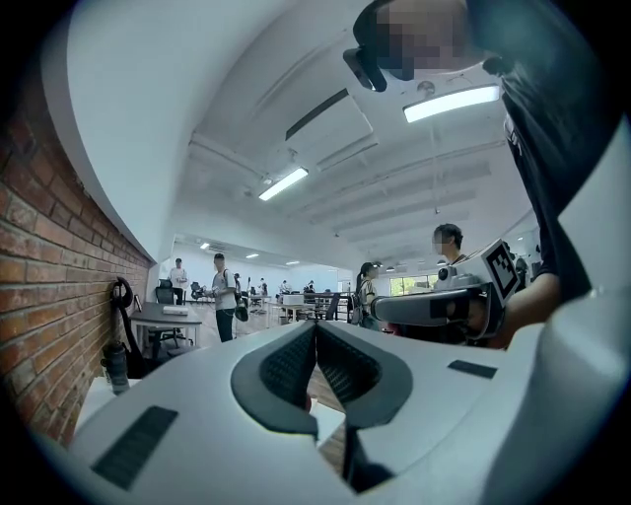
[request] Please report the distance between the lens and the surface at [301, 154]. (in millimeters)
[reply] 1723 mm
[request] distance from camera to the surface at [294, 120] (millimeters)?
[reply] 1579 mm
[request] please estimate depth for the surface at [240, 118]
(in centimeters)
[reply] 143.9 cm
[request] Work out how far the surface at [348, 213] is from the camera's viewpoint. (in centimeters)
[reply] 410.1 cm
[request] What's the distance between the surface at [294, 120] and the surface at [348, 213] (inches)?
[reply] 113.4 in
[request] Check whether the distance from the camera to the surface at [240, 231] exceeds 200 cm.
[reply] yes
